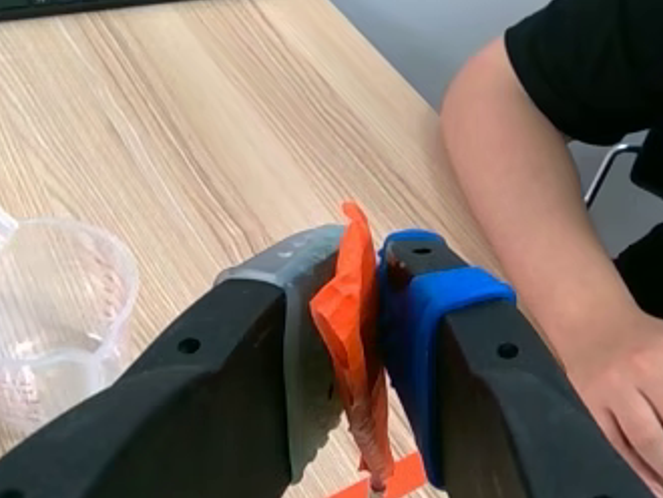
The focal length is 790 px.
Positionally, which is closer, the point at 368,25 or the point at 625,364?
the point at 625,364

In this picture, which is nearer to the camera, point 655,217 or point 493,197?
point 493,197

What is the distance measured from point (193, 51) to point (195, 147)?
126 millimetres

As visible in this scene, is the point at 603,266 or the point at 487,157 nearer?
the point at 603,266

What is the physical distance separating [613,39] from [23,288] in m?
0.421

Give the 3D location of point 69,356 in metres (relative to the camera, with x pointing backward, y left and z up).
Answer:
(-0.387, 0.120, -0.050)

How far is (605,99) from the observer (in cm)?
56.9

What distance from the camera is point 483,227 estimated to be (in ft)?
1.911

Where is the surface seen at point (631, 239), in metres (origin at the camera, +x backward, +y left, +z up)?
(-0.989, -0.393, 0.012)

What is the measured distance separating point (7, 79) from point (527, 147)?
0.405 metres

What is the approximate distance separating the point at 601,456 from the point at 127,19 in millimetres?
719

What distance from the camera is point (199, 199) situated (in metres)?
0.586

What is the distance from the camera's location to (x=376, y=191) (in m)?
0.613

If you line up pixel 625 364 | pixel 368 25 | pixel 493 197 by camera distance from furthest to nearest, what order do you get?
pixel 368 25 → pixel 493 197 → pixel 625 364

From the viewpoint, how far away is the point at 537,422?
74 mm

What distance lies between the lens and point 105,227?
0.557 meters

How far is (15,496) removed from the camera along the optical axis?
0.225 feet

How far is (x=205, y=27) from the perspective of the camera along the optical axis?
0.731 metres

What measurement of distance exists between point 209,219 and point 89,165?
0.099 metres

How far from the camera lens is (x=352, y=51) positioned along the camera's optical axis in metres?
0.737

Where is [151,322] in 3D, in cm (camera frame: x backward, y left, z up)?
(-51.0, 11.0, -4.5)

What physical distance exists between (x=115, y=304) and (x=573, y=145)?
0.604 metres

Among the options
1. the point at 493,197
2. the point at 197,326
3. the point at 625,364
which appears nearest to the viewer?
the point at 197,326
